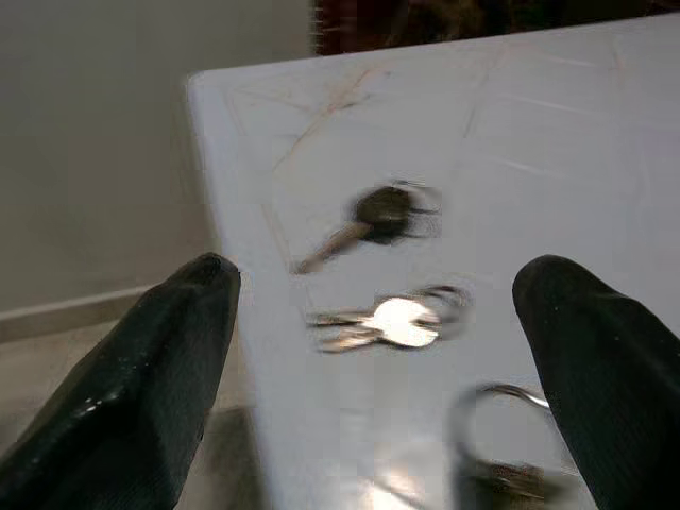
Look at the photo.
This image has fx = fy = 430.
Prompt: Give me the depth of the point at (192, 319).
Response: 7.3 centimetres

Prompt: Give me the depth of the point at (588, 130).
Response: 31.7 centimetres

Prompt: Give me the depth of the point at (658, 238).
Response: 22.8 centimetres

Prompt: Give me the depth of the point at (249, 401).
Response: 16.1 centimetres

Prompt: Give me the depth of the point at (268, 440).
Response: 15.1 centimetres

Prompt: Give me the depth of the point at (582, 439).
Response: 7.6 centimetres

